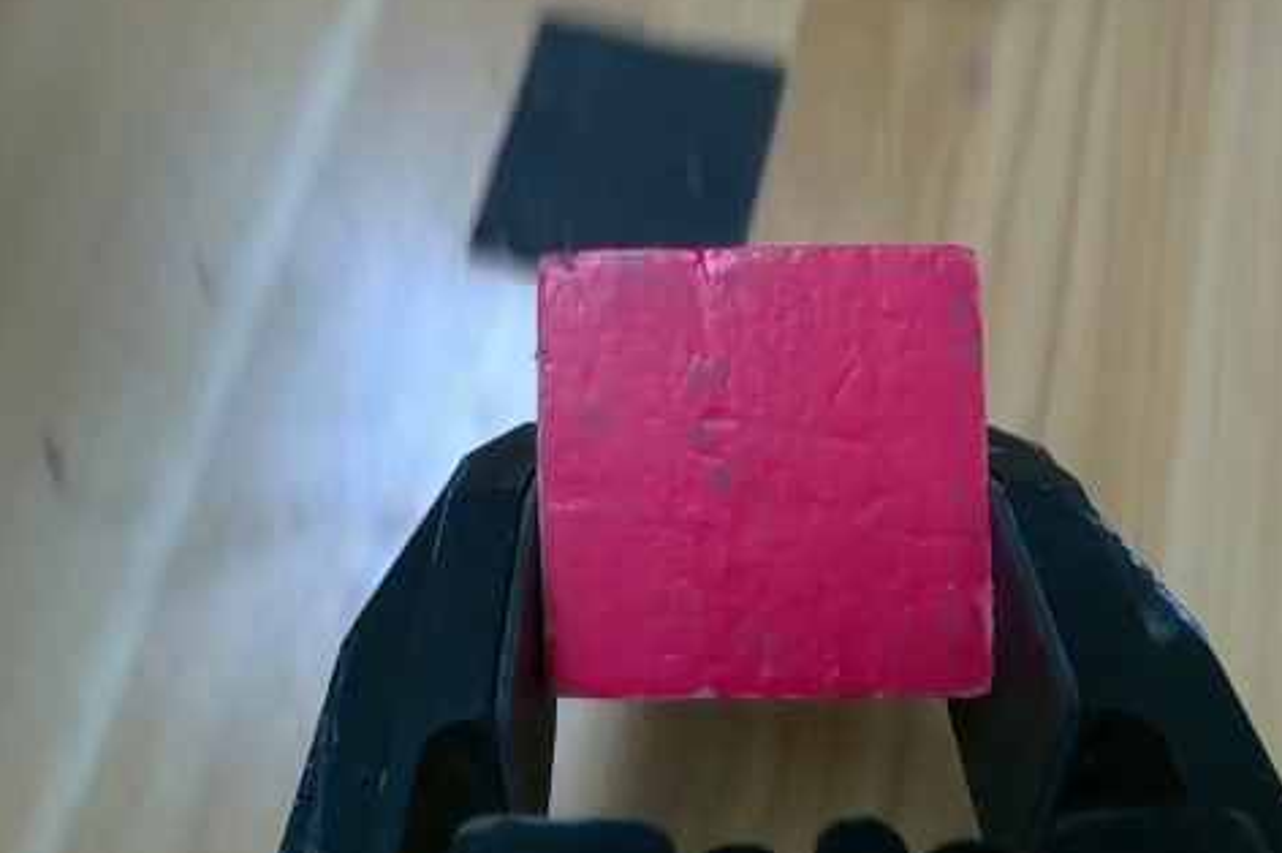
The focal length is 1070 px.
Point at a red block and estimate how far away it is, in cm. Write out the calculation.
Position in the image: (764, 476)
Edge pixels: (760, 248), (767, 699)
Span in pixels = sqrt((767 - 760)**2 + (699 - 248)**2) = 451 px
True span ~ 4.2 cm
Depth = focal length * true span / span in pixels = 1070 * 4.2 / 451 = 10.0 cm
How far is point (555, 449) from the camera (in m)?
0.101
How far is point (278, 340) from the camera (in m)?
0.181
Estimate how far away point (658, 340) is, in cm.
10.2
